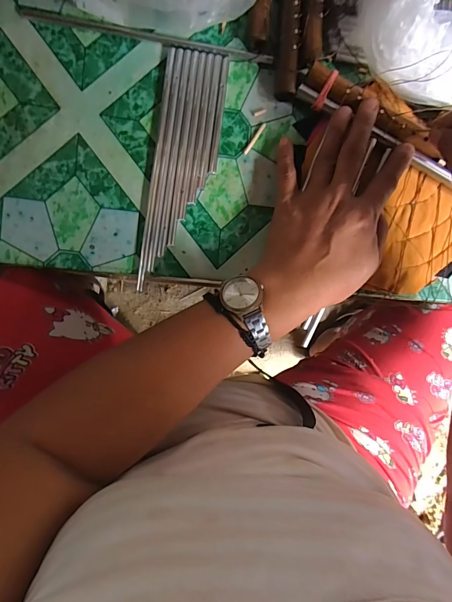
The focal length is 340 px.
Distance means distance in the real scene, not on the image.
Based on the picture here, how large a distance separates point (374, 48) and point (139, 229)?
24.2cm

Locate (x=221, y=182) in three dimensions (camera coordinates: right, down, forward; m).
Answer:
(-0.004, -0.104, 0.300)

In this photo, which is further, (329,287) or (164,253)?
(164,253)

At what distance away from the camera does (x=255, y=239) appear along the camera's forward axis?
0.303m

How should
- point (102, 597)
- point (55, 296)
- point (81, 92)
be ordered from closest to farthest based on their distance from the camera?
point (102, 597)
point (81, 92)
point (55, 296)

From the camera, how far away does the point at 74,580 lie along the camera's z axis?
0.159 m

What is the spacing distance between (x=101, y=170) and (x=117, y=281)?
1.955ft

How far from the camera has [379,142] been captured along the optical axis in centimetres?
29.8

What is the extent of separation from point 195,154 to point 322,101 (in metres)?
0.117

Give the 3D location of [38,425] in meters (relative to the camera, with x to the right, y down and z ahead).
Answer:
(-0.127, 0.084, 0.232)

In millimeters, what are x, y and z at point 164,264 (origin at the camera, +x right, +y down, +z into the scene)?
(-53, -31, 295)

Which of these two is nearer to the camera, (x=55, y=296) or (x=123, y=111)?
(x=123, y=111)

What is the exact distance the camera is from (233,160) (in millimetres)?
301

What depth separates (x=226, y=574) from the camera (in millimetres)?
162

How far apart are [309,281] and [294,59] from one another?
0.187 metres

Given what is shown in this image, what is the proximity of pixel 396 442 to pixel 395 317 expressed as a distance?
0.181 m

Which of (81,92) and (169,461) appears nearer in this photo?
(169,461)

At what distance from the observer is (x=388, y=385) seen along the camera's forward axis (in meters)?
0.441

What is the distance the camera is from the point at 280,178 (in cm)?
29.0

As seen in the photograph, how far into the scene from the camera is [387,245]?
31.1cm

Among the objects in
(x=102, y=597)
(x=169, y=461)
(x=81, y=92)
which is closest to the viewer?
(x=102, y=597)

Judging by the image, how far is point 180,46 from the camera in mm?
289

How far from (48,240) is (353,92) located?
282 mm
